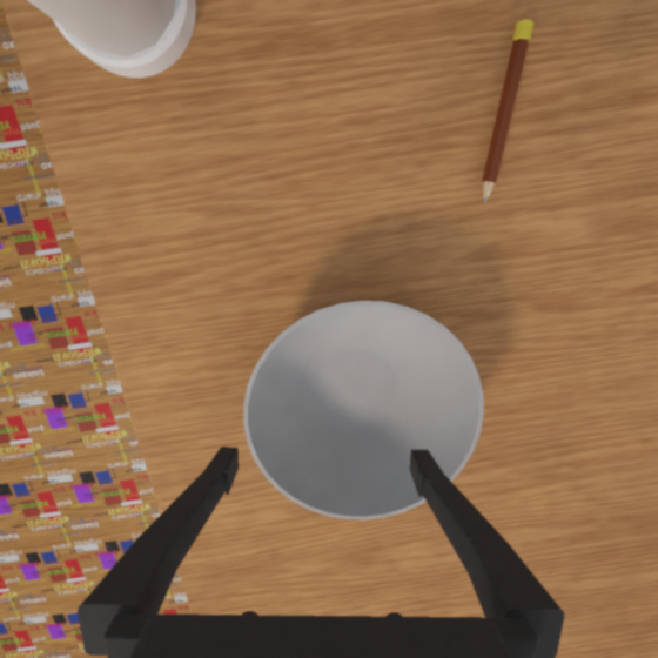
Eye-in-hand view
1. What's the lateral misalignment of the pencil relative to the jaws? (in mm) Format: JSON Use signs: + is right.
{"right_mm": 127}
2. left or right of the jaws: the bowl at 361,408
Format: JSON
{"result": "right"}
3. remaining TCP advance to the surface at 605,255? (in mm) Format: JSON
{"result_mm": 157}
